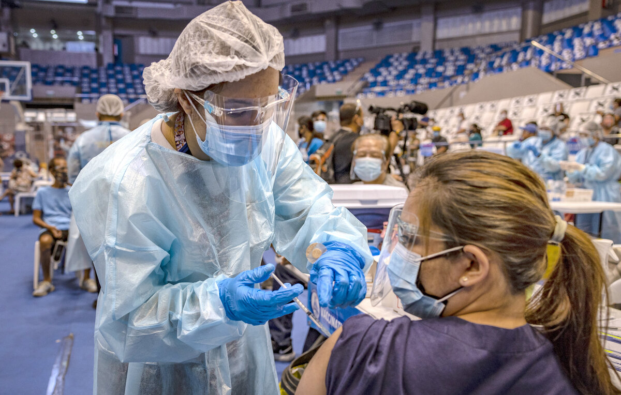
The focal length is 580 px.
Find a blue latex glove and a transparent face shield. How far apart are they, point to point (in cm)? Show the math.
Blue latex glove: at (255, 298), depth: about 82.5 cm
Transparent face shield: at (242, 139), depth: about 92.9 cm
Offset across the image: about 23.9 cm
Depth offset = 92.9 - 82.5 = 10.4 cm
Straight-line distance = sqrt(offset across the image^2 + depth offset^2) = sqrt(23.9^2 + 10.4^2) = 26.1 cm
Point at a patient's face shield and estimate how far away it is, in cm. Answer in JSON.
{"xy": [405, 238], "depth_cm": 85.6}
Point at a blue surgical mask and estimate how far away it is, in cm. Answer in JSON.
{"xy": [409, 280], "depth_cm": 85.1}
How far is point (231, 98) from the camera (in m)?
0.889
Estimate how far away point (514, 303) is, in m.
0.787
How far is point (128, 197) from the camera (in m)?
0.871
